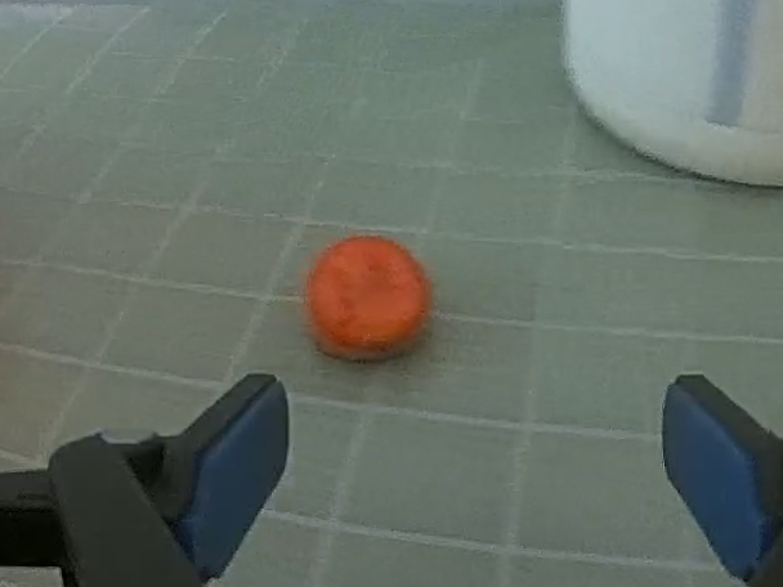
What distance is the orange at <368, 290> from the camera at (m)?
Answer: 0.223
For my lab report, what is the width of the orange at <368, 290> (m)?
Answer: 0.030
